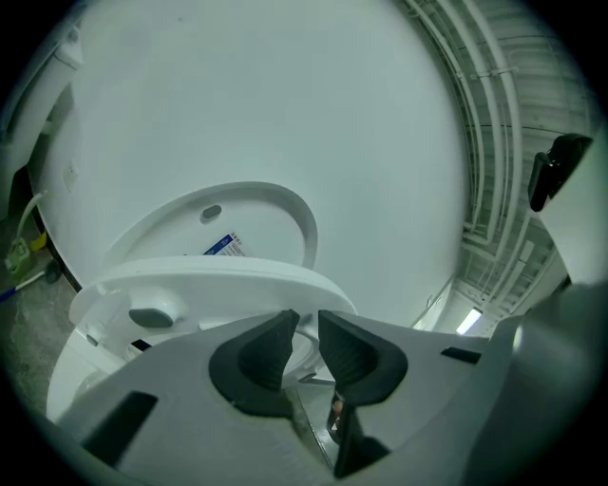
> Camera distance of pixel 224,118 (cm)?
approx. 23.6 centimetres
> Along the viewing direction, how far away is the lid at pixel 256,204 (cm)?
approx. 30.7 centimetres
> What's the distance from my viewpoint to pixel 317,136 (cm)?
approx. 33.8 centimetres
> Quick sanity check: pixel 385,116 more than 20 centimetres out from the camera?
yes
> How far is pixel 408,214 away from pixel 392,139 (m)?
approx. 0.363 metres
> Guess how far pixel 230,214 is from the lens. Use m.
approx. 0.281 metres
